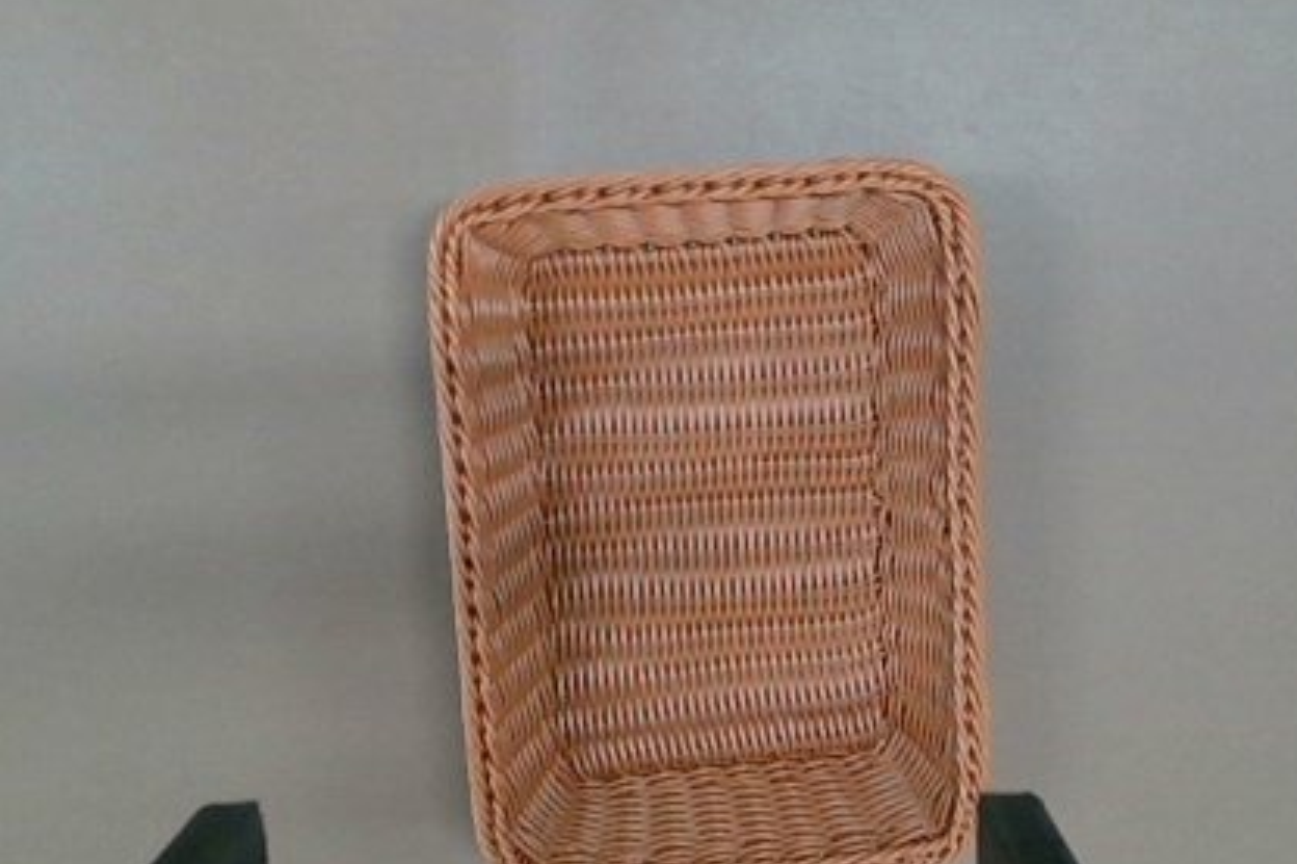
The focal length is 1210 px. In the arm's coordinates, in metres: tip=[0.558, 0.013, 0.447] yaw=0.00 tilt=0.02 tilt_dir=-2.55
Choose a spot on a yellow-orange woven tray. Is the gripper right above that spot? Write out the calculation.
Yellow-orange woven tray: at (706, 372)
Going straight down, the gripper lands at: (686, 388)
Offset right in the picture ≈ 0.010 m
Offset up in the picture ≈ 0.008 m
Picture right, in the arm's axes = (cos(yaw), sin(yaw)) = (cos(0.00), sin(0.00)) = (1.000, 0.000)
Picture up, in the arm's axes = (-sin(yaw), cos(yaw)) = (0.000, 1.000)
Move = offset right · picture right + offset up · picture up = 0.010 · (1.000, 0.000) + 0.008 · (0.000, 1.000) = (0.010, 0.008) m
Target = tip + move = (0.558, 0.013) + (0.010, 0.008) = (0.568, 0.021) m
Distance to move = √(0.010² + 0.008²) = 0.013 m
Lined up (within 0.02 m)? 0.013 < 0.02, so yes
